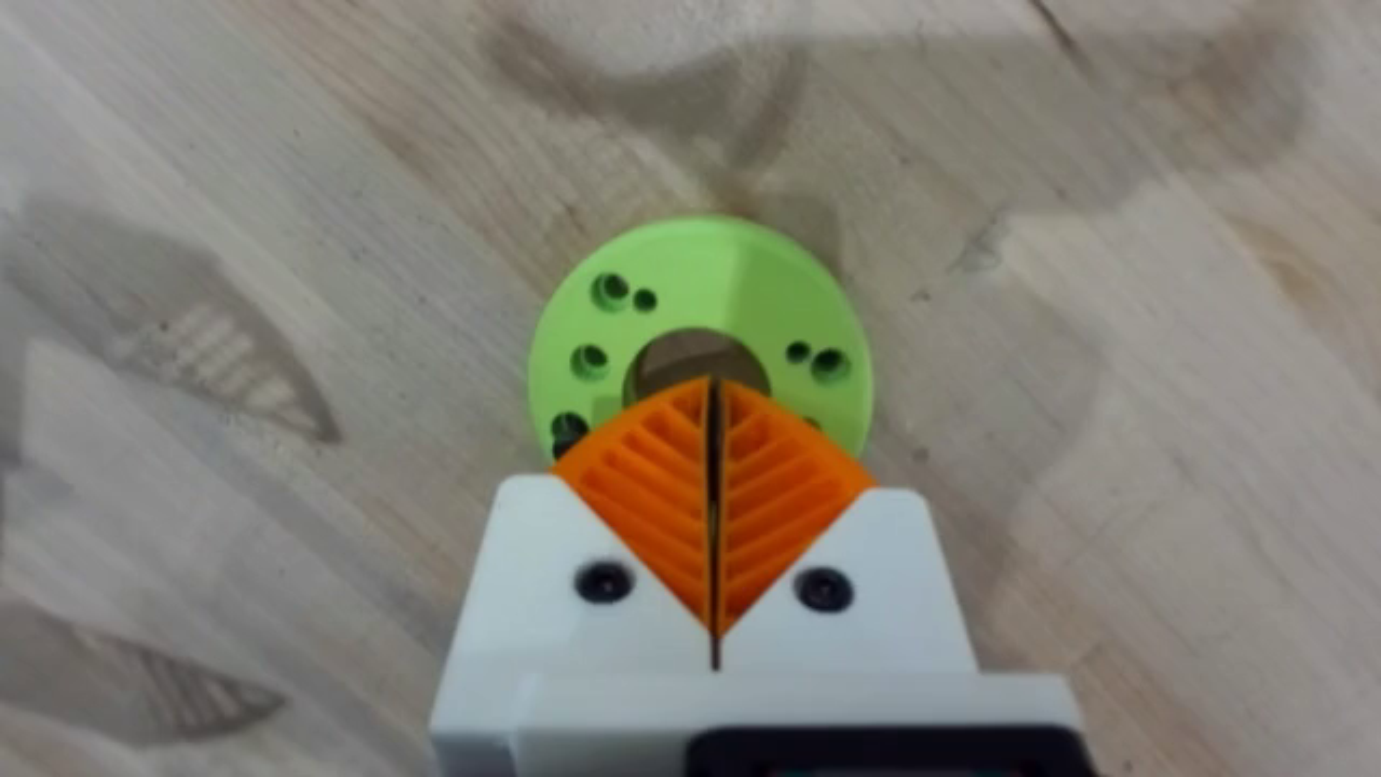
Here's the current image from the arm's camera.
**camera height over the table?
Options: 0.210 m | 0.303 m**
0.210 m

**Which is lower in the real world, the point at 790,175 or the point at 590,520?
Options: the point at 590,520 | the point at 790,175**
the point at 790,175

